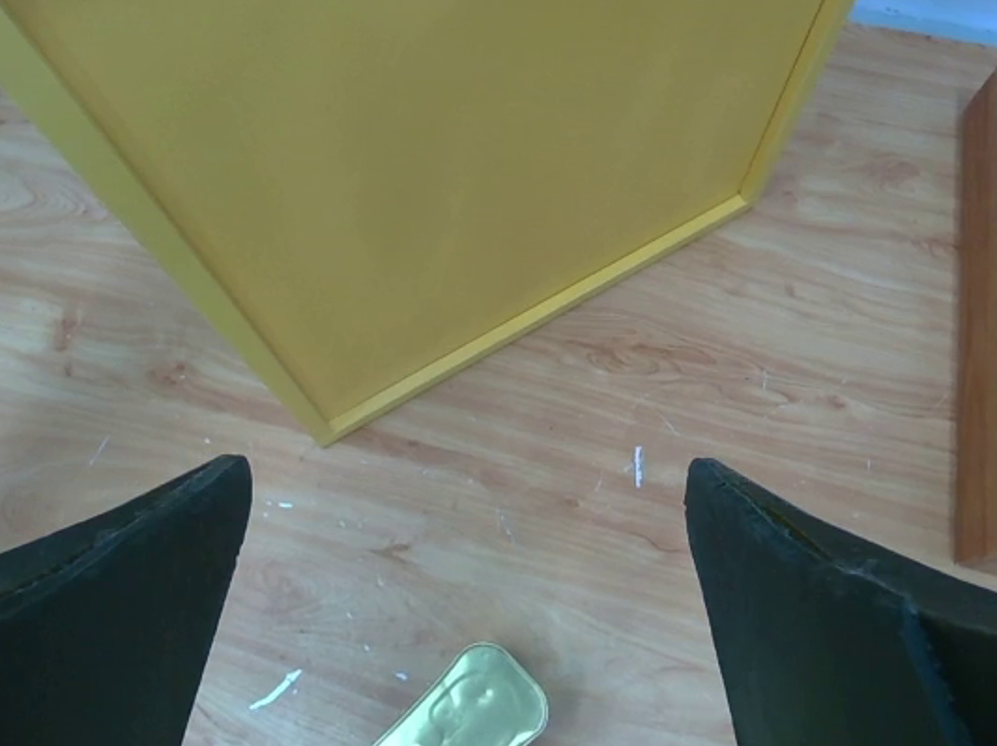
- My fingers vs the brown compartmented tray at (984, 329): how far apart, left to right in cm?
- 30.9 cm to the right.
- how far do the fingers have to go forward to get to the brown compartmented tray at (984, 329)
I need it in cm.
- 23.2 cm.
